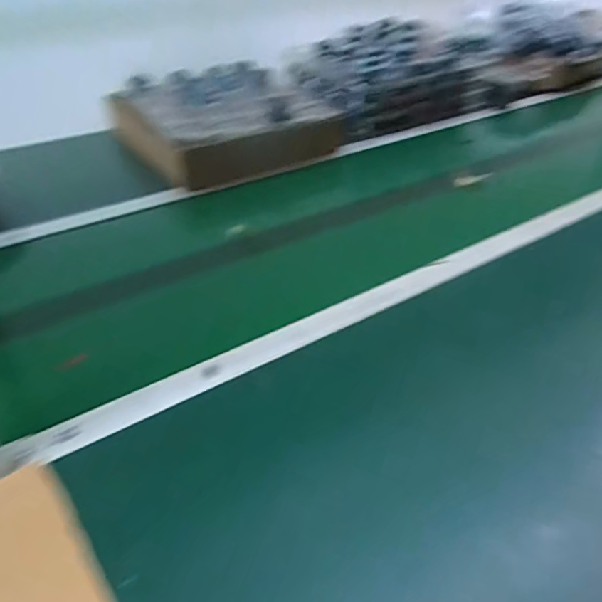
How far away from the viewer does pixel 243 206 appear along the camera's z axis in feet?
3.238

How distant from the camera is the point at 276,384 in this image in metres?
0.551

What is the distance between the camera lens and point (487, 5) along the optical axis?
1.338m

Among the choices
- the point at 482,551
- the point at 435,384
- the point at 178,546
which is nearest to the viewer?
the point at 178,546

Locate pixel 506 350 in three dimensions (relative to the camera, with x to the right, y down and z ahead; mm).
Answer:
(246, 59, 581)

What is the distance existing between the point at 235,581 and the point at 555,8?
5.807 ft

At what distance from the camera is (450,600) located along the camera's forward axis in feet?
1.662

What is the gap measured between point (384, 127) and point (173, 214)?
0.566 meters

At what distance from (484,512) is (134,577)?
363 mm

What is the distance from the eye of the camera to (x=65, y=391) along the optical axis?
0.776 metres

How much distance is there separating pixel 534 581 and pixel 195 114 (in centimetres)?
92.4

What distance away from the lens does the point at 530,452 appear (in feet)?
1.753

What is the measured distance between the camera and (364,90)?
1.063 metres

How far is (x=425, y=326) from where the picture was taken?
1.981 ft

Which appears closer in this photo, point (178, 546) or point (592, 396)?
point (178, 546)

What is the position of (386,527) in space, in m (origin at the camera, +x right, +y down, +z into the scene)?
(0.096, 0.254, 0.544)

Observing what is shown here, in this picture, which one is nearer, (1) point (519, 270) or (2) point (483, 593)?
(2) point (483, 593)

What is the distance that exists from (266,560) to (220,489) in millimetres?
91

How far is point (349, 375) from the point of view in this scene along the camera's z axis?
0.582 meters

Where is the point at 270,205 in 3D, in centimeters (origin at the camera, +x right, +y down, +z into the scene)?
(-6.4, -20.1, 102.0)

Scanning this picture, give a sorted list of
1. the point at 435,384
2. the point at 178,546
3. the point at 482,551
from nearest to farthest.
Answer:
the point at 178,546 → the point at 482,551 → the point at 435,384

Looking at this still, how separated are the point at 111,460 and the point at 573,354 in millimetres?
511

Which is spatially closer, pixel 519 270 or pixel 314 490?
pixel 314 490
